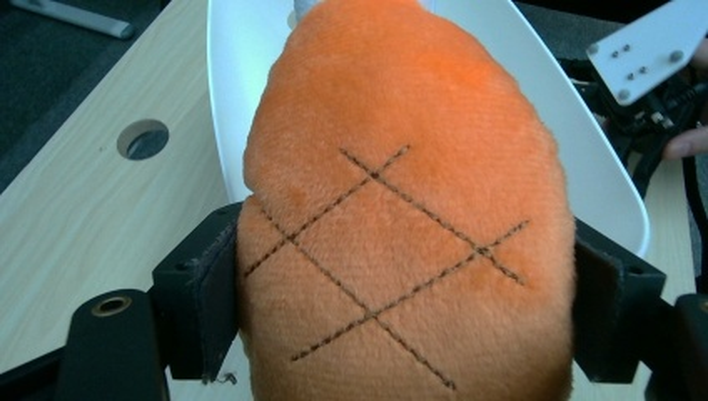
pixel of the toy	(399, 208)
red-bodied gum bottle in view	no
